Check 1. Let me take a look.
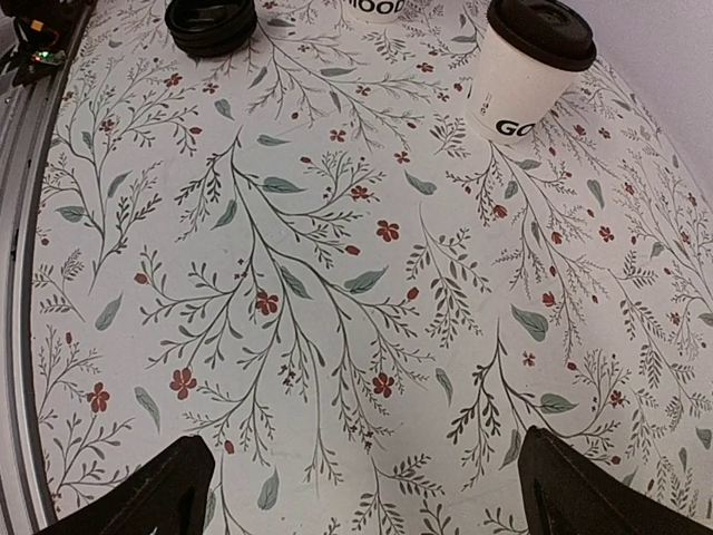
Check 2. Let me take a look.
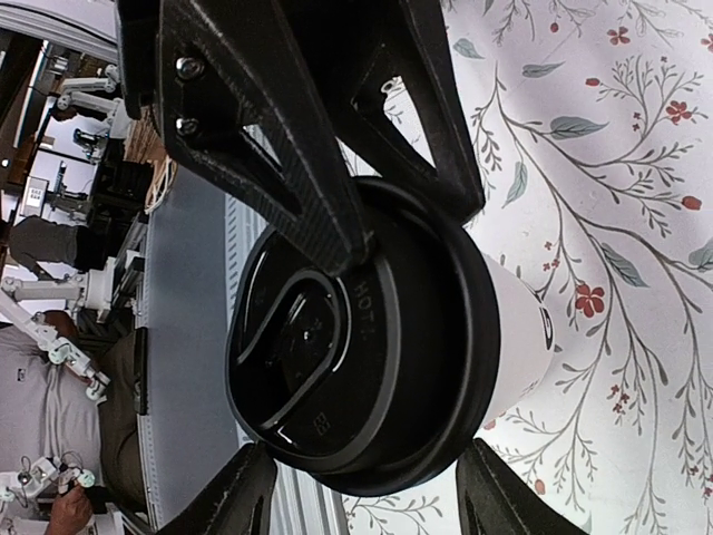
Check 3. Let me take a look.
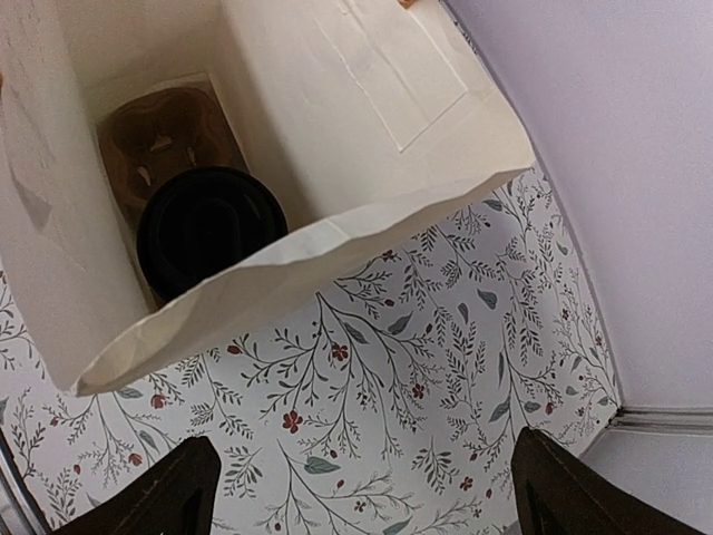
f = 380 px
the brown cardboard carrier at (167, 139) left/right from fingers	left by 170 mm
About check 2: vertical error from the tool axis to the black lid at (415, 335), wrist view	up by 45 mm
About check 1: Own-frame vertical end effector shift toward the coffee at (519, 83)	up
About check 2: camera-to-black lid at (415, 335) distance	70 mm
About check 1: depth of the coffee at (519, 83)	241 mm
